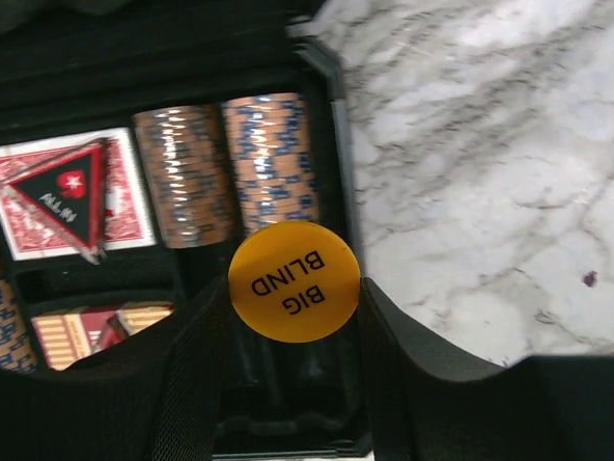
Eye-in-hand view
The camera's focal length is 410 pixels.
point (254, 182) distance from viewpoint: 0.193 m.
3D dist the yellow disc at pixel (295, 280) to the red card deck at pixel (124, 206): 0.128 m.
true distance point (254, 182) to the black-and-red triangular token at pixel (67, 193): 0.107 m.
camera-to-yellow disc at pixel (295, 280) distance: 0.145 m.
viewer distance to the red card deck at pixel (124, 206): 0.224 m.
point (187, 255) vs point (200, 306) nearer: Point (200, 306).
